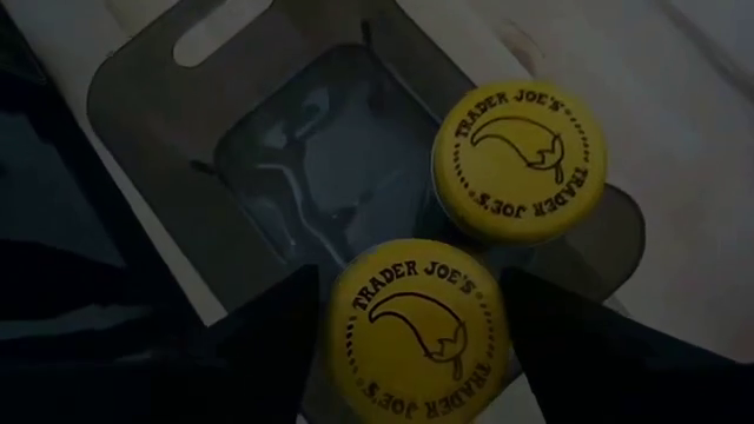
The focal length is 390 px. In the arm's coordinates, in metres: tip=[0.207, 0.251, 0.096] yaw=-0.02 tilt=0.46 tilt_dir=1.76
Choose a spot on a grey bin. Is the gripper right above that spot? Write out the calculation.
Grey bin: at (177, 140)
Going straight down, the gripper lands at: (416, 279)
Error right in the picture ~ -0.149 m
Error up in the picture ~ 0.075 m
Picture right, in the arm's axes = (cos(yaw), sin(yaw)) = (cos(-0.02), sin(-0.02)) = (1.000, -0.020)
Picture up, in the arm's axes = (-sin(yaw), cos(yaw)) = (0.020, 1.000)
Move = error right * picture right + error up * picture up = -0.149 * (1.000, -0.020) + 0.075 * (0.020, 1.000) = (-0.147, 0.078) m
Goal = tip + move = (0.207, 0.251) + (-0.147, 0.078) = (0.060, 0.329) m
Distance to move = sqrt((-0.147)**2 + 0.078**2) = 0.166 m
Lined up (within 0.02 m)? 0.166 >= 0.02, so no
